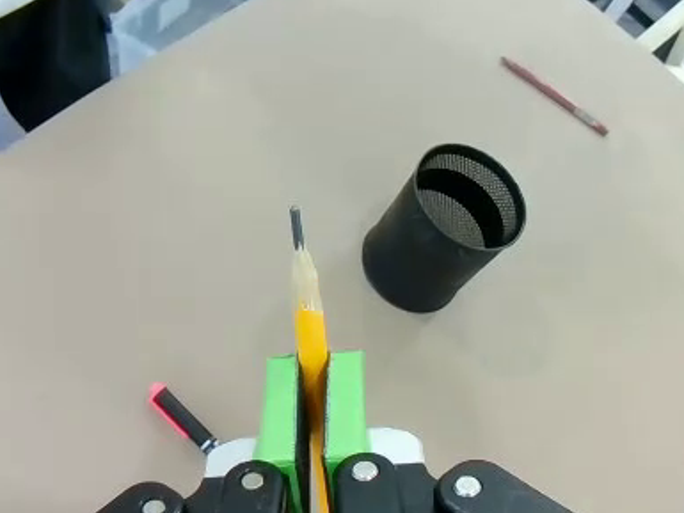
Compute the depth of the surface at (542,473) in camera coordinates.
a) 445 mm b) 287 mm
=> a)
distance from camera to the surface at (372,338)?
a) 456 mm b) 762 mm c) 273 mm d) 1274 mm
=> a)
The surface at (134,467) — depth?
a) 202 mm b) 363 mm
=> b)
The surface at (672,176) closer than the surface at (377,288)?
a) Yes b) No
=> b)
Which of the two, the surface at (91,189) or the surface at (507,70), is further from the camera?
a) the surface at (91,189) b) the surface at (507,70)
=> b)
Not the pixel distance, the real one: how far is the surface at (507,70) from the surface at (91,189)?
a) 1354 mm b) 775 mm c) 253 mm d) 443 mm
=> d)
